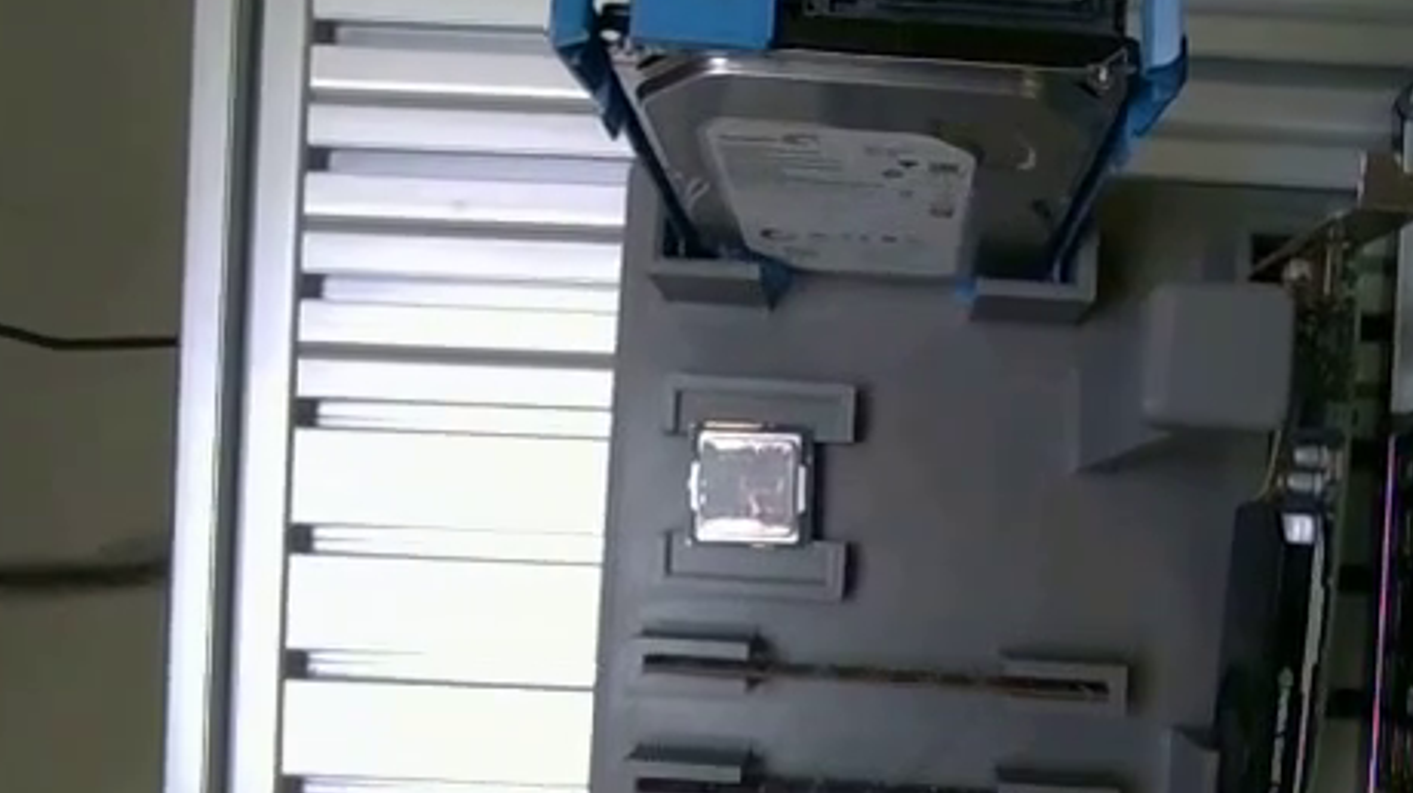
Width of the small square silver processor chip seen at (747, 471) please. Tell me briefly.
Roughly 34 millimetres.

